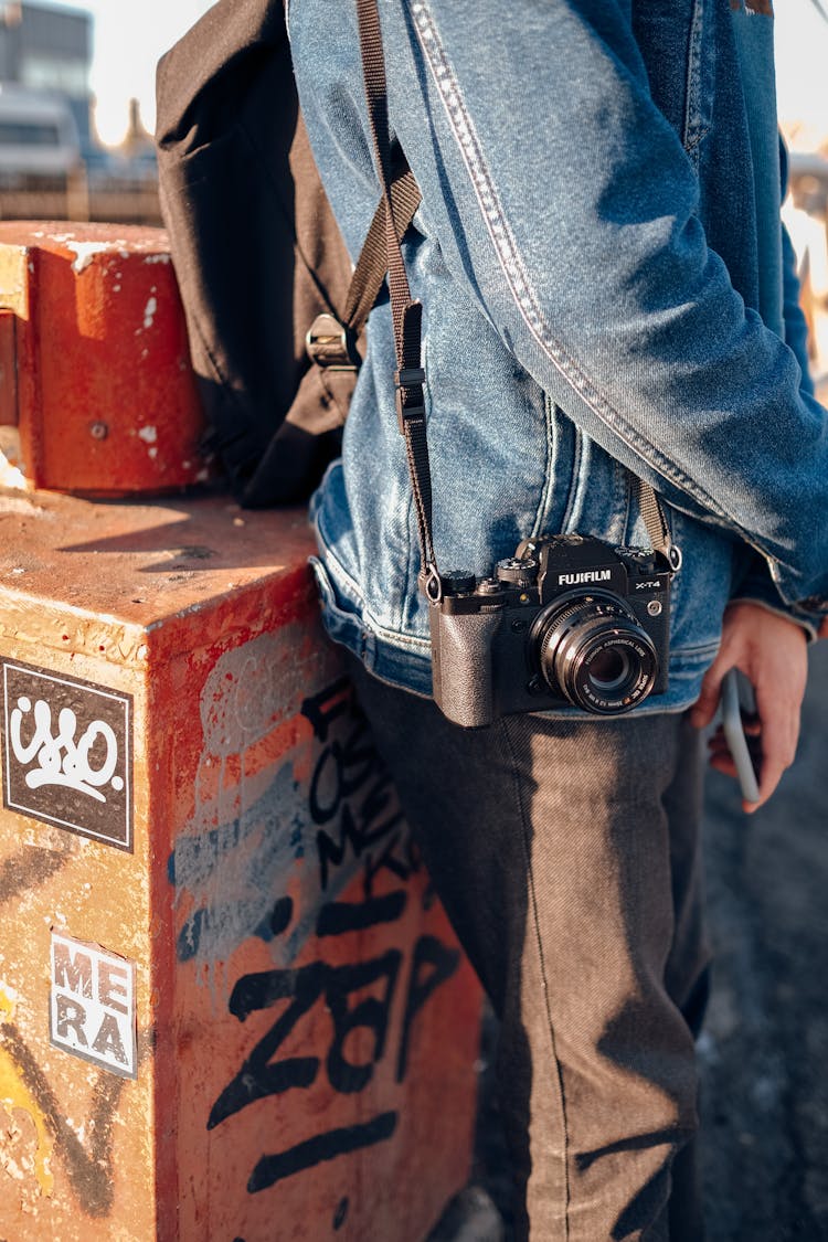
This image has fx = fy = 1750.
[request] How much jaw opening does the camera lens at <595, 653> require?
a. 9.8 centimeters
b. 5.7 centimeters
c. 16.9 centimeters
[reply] b. 5.7 centimeters
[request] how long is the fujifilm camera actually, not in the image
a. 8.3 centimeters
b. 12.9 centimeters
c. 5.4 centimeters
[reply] b. 12.9 centimeters
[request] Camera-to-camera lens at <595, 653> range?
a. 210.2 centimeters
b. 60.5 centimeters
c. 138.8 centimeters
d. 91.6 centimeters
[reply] d. 91.6 centimeters
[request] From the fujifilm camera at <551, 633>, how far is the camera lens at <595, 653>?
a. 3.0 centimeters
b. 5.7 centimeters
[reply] a. 3.0 centimeters
